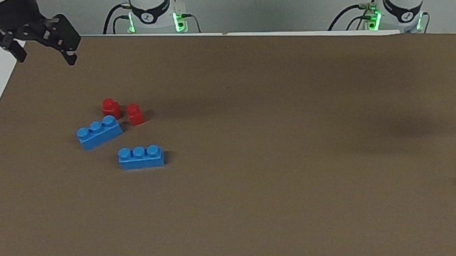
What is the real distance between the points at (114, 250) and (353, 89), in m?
0.702
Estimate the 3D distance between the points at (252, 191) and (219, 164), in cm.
10.7
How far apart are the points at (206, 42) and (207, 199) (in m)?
0.499
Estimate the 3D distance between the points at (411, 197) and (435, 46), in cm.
49.8
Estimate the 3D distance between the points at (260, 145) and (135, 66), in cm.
44.3
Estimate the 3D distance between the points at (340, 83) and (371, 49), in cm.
16.8
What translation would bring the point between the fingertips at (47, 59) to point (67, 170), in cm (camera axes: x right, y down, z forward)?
-8.7, 22.9, 23.7
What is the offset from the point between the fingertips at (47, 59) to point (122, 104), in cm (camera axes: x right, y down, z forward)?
0.4, 7.2, 33.3
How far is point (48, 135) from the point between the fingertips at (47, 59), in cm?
36.4
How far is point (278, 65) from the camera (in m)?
1.171
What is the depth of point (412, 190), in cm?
95.6
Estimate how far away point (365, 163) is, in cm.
99.5
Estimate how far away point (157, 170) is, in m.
0.971
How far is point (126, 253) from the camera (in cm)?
85.9
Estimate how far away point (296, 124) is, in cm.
105.6
